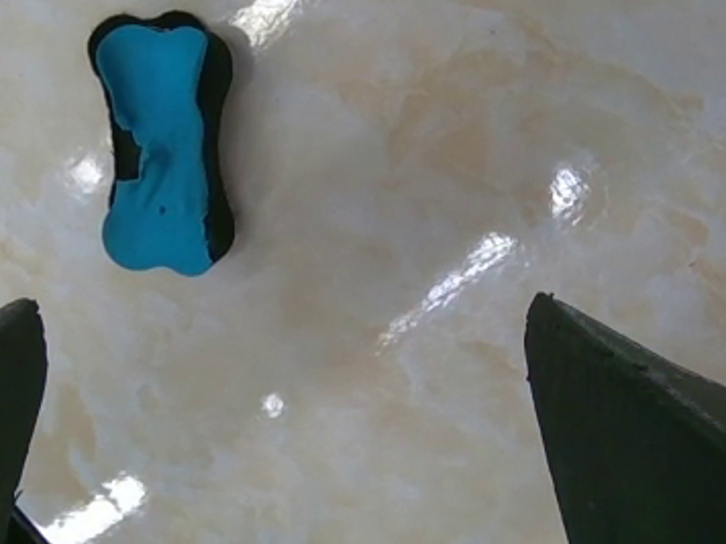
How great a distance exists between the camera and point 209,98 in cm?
22.1

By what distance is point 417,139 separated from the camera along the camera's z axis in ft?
0.782

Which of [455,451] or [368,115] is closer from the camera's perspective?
[368,115]

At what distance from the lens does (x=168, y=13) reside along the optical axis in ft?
0.761

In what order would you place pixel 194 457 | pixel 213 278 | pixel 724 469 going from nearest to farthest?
pixel 724 469
pixel 213 278
pixel 194 457

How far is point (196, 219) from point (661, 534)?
0.535 feet

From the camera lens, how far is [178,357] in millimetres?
269

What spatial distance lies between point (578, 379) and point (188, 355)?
17.1 cm

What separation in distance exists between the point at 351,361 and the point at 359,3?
4.44 inches

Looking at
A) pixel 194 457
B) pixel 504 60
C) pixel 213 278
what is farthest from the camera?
pixel 194 457

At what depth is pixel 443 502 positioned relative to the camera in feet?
0.903

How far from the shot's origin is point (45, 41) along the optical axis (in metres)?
0.240

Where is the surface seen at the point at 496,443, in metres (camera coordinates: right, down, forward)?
(0.043, 0.055, 0.266)

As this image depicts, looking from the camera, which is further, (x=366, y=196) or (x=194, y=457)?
(x=194, y=457)

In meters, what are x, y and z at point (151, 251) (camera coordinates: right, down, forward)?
(-0.064, -0.006, 0.238)

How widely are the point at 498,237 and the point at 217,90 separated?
9.5 centimetres

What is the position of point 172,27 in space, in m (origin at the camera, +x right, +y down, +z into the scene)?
(-0.057, -0.073, 0.231)

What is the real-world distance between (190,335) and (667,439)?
7.61 inches

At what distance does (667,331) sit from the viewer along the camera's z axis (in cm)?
24.9

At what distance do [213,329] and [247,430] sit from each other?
0.125 ft

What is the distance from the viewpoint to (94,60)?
0.769 ft

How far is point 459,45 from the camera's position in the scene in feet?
0.751

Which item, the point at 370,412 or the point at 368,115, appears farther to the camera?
the point at 370,412
